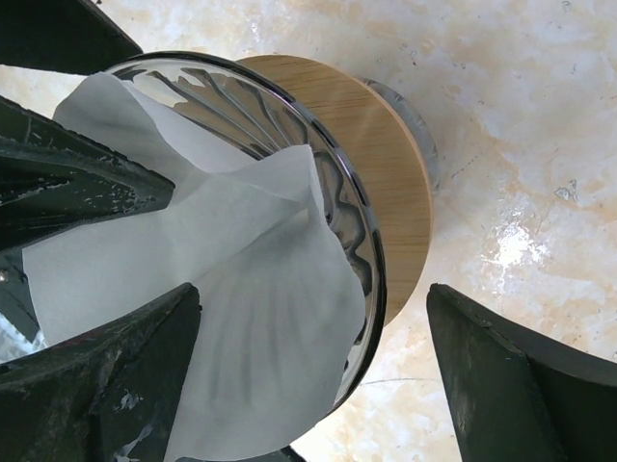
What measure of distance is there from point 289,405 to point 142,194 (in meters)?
0.075

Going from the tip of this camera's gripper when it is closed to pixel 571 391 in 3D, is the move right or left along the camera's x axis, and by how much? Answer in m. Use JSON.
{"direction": "right", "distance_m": 0.039}

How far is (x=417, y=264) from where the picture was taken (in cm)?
15.0

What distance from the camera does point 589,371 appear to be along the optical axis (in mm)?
69

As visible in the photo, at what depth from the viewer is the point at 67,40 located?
14.1 centimetres

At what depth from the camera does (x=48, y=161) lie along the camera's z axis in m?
0.094

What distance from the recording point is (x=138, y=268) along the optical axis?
0.453ft

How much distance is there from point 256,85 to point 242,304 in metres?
0.067

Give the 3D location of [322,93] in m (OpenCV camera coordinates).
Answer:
(0.005, -0.048, 0.146)

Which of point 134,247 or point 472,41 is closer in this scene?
point 134,247

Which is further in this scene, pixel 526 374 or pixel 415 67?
pixel 415 67

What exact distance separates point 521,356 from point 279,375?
6.6 centimetres

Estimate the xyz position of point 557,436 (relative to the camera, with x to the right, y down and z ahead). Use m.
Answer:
(0.042, 0.035, 0.068)

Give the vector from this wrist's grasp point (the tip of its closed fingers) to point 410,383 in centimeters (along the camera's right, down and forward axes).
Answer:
(6.6, 8.2, 13.0)

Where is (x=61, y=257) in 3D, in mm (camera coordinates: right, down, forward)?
(-75, 8, 129)

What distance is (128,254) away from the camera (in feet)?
0.450

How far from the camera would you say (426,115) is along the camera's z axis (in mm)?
237

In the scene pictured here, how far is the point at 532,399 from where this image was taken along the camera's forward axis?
0.075 m

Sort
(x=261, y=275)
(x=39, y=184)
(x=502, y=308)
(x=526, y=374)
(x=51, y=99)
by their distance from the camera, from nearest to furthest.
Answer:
(x=526, y=374)
(x=39, y=184)
(x=261, y=275)
(x=502, y=308)
(x=51, y=99)

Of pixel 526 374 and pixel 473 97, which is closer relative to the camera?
pixel 526 374

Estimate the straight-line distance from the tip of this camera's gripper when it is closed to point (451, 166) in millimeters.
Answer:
134

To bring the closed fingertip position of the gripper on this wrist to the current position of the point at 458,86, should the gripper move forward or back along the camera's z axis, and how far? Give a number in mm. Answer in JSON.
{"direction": "forward", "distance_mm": 79}

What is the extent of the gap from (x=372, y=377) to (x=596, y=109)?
0.694 ft

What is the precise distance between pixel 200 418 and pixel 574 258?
0.215 m

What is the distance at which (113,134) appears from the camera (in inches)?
4.67

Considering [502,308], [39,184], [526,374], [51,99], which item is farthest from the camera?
[51,99]

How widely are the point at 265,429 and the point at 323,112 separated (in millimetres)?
104
